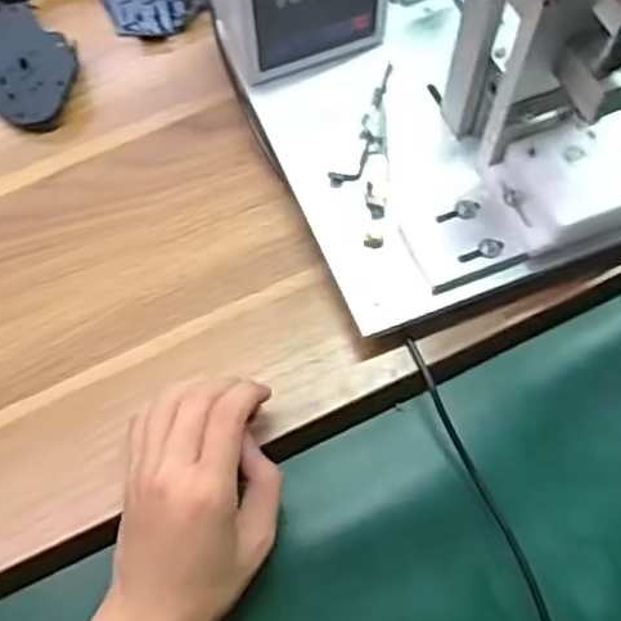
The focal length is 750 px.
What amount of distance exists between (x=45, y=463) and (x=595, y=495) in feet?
1.073

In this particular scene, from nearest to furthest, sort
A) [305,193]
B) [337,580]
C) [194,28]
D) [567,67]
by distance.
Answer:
[567,67] → [337,580] → [305,193] → [194,28]

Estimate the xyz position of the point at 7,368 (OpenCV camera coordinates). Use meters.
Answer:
(-0.197, 0.038, 0.473)

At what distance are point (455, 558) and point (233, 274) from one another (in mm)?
217

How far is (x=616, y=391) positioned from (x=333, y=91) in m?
0.271

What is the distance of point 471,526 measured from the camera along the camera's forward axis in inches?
17.95

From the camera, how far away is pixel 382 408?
46.4 centimetres

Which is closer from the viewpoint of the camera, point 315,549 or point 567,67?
point 567,67

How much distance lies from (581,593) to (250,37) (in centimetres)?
39.0

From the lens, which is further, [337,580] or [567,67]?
[337,580]

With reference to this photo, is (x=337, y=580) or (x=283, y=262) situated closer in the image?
(x=337, y=580)

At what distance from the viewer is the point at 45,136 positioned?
545 mm

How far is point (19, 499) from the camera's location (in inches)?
17.23

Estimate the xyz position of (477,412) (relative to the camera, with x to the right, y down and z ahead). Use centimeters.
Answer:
(10.3, 6.3, 48.6)

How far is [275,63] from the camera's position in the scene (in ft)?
1.673

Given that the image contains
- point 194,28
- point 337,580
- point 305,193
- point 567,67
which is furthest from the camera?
point 194,28

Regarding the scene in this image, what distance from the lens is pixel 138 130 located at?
0.546 m

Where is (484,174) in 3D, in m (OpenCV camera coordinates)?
(0.109, -0.087, 0.484)

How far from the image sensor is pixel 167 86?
55.9 cm

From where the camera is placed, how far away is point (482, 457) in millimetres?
462

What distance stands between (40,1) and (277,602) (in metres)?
0.497

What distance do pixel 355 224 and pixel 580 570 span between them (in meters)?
0.237

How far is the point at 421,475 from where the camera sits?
465 millimetres
